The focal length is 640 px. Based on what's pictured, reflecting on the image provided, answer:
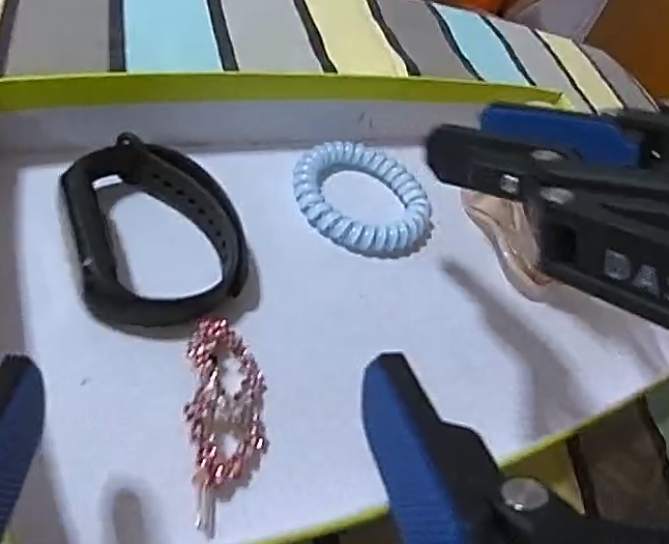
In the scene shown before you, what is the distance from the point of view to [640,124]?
7.23 inches

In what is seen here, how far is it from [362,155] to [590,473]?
0.503 feet

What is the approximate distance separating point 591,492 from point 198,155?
192 millimetres

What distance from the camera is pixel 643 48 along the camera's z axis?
3.677 ft

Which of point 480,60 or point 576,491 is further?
point 480,60

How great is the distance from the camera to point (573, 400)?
230 mm

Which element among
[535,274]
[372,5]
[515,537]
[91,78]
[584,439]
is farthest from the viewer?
[372,5]

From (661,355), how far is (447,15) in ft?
0.85

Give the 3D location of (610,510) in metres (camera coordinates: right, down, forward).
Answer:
(0.105, 0.088, 0.209)

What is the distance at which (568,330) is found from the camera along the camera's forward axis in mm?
252

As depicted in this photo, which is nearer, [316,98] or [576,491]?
[576,491]

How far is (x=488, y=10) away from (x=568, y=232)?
117.3 centimetres

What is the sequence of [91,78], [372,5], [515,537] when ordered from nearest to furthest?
1. [515,537]
2. [91,78]
3. [372,5]

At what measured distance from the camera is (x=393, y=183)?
0.26 m

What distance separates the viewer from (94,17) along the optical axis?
26.4cm

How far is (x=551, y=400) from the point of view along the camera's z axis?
22.6 cm

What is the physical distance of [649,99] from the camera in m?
0.47

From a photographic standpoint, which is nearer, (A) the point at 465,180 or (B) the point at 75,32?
(A) the point at 465,180

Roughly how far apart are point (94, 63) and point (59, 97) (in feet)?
0.21

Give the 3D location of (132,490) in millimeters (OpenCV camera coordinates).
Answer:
(-50, 57, 152)

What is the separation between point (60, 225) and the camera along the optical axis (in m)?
0.19

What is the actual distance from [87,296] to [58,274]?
0.063 ft

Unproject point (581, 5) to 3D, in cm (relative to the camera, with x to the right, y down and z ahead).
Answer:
(61.8, -60.3, 135.0)
